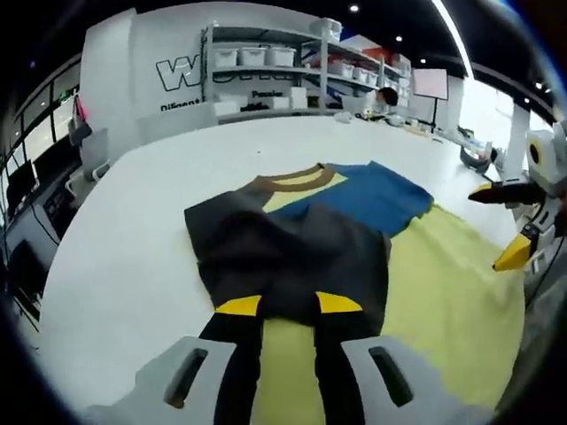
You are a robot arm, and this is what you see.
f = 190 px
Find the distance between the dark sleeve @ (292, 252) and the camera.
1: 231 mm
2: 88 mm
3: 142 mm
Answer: 3
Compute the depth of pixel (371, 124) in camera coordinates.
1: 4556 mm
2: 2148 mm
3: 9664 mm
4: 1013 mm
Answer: 4
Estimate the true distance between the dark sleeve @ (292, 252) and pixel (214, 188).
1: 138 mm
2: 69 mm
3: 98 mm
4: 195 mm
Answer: 4
